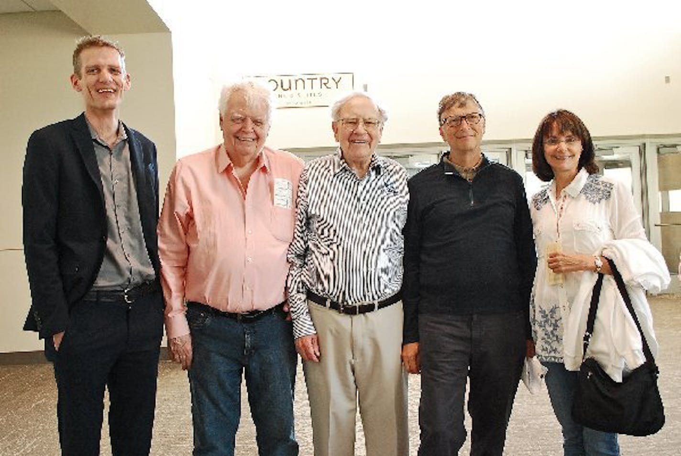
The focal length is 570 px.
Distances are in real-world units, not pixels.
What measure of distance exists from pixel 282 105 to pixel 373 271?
6.69 m

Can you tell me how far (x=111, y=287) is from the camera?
201 cm

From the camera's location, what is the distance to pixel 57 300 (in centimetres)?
191

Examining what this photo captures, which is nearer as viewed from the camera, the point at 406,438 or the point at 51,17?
the point at 406,438

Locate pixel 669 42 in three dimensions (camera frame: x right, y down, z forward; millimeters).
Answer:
(5028, -2833, 8727)

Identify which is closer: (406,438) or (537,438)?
(406,438)

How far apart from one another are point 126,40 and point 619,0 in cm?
712

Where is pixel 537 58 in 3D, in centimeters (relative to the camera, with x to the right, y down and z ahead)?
(299, -257, 866)

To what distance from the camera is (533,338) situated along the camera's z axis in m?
2.29

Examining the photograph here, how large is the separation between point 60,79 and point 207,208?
13.7 ft

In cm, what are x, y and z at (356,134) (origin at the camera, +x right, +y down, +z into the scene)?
(6, -36, 220)

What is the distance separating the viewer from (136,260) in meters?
2.08

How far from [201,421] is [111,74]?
1.32 metres

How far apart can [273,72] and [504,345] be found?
281 inches

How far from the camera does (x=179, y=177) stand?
2201 mm

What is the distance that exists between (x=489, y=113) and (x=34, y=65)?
617 centimetres

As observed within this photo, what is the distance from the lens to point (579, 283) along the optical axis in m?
2.17

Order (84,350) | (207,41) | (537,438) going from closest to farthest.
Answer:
1. (84,350)
2. (537,438)
3. (207,41)

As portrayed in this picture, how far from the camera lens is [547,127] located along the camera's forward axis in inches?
90.2

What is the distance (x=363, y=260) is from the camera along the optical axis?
2.15 metres

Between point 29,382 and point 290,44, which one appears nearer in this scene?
point 29,382

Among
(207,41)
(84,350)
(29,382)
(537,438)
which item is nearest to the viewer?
(84,350)

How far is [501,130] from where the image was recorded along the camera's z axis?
881 cm
